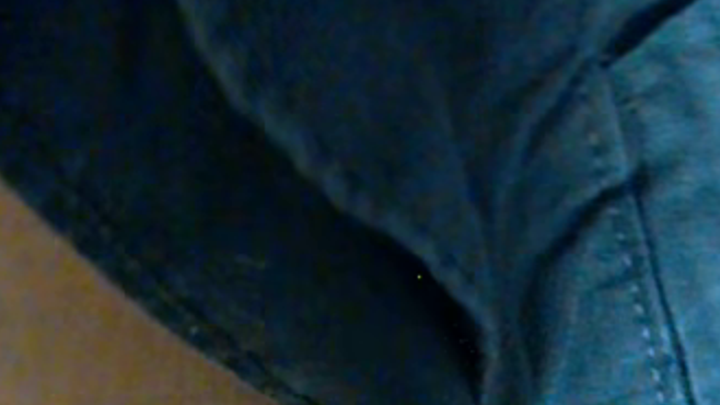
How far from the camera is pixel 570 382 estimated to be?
0.369ft

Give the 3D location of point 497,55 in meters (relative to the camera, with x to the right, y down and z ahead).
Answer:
(0.021, -0.022, 0.106)

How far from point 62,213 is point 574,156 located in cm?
7.1

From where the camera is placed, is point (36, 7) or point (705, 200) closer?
point (36, 7)

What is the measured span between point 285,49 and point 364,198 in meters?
0.022

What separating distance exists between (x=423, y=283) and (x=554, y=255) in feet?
0.080

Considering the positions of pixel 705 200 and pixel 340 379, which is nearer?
pixel 340 379

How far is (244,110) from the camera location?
0.320 ft

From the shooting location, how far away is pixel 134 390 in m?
0.101

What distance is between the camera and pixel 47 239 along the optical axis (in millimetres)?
96

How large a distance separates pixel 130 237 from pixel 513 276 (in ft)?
0.179

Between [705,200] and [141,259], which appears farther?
[705,200]

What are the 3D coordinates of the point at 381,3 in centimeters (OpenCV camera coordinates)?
(0.3, -2.8, 10.1)

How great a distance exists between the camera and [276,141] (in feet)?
0.321

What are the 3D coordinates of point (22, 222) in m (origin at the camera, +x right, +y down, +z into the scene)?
(-0.041, 0.003, 0.095)

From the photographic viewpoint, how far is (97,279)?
9.8cm

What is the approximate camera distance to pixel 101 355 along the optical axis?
0.099m

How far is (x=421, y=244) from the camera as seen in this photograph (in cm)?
10.1

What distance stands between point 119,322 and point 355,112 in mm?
42

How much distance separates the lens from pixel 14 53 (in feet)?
0.295

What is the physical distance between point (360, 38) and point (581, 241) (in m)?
0.047
